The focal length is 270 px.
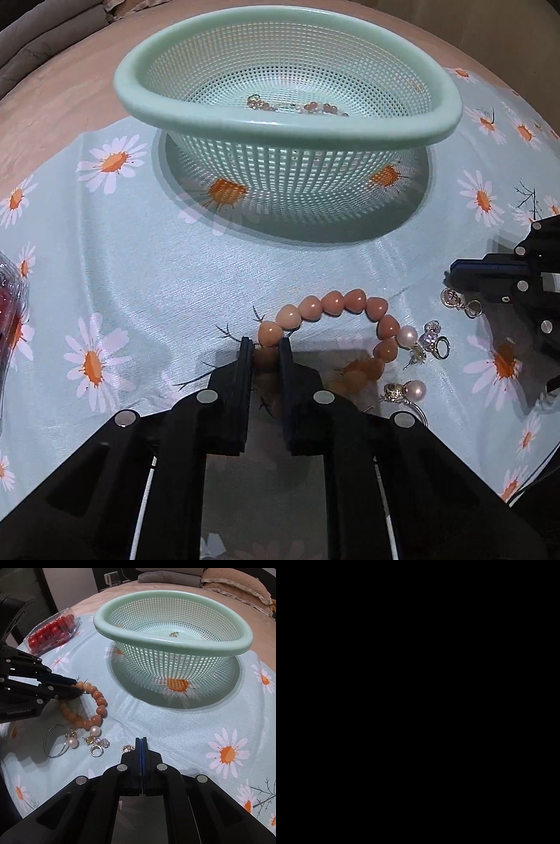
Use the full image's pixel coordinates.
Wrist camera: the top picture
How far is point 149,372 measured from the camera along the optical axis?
115 mm

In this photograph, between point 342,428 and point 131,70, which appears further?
point 131,70

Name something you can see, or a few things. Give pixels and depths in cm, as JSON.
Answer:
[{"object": "small sparkly charm", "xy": [453, 297], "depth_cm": 13.5}, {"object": "mint green basket", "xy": [220, 123], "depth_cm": 7.4}]

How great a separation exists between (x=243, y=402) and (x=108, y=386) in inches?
3.37

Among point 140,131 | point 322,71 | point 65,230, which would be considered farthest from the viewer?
point 322,71

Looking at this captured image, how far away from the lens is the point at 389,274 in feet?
0.457

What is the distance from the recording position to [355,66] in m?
0.169

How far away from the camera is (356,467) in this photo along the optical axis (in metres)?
0.050

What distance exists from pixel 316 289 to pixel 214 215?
2.77 inches

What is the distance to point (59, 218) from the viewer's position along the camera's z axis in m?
0.141

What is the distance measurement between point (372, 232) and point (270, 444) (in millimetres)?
126

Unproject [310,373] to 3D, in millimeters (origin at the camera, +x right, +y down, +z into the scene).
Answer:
(11, 35, 93)

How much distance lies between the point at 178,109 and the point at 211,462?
0.495ft

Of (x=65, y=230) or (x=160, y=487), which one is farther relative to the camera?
(x=65, y=230)

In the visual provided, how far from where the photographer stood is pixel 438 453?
1.99 inches

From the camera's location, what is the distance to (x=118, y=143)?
0.535 ft

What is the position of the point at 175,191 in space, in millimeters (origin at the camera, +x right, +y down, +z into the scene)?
(-64, -56, 150)

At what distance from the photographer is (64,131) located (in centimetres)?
17.9
